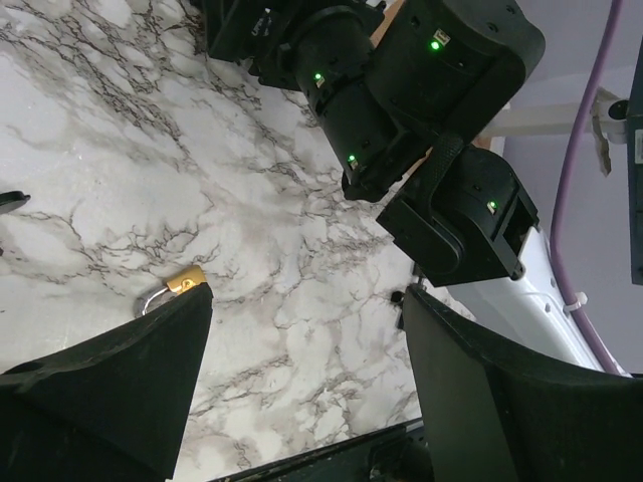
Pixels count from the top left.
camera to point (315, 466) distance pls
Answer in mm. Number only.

484

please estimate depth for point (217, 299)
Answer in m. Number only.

0.352

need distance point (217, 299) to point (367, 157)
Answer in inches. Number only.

7.8

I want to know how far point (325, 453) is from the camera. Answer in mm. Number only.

496

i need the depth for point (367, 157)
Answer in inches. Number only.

9.1

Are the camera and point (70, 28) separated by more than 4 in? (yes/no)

Yes.

